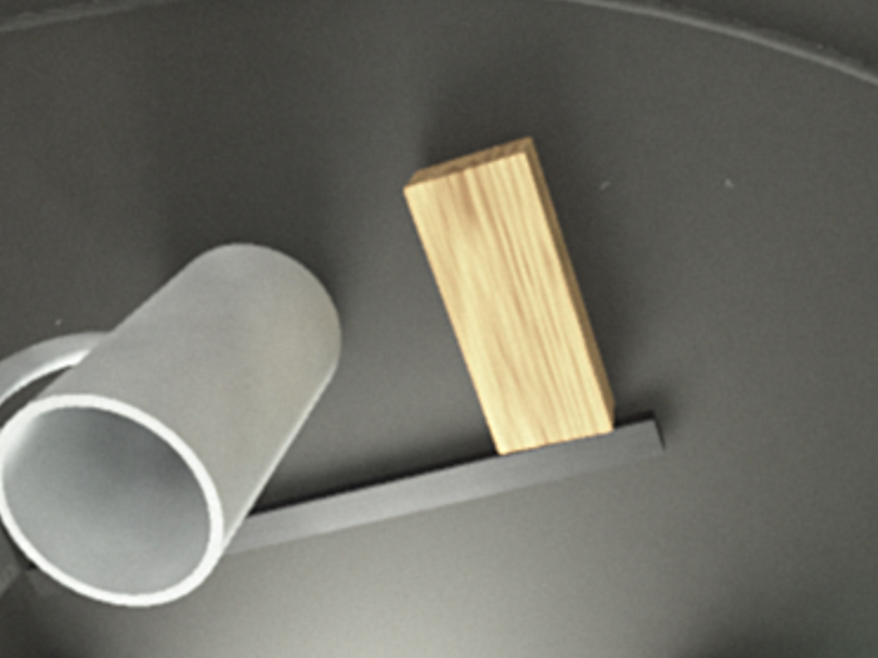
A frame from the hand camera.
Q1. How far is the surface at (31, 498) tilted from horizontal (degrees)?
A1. 90

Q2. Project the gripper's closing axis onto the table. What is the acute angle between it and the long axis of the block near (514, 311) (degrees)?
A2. 70

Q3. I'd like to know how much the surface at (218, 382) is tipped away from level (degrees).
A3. 90

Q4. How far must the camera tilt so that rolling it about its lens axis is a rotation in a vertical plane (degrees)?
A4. 64

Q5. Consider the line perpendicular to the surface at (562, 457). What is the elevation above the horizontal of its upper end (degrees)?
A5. 89

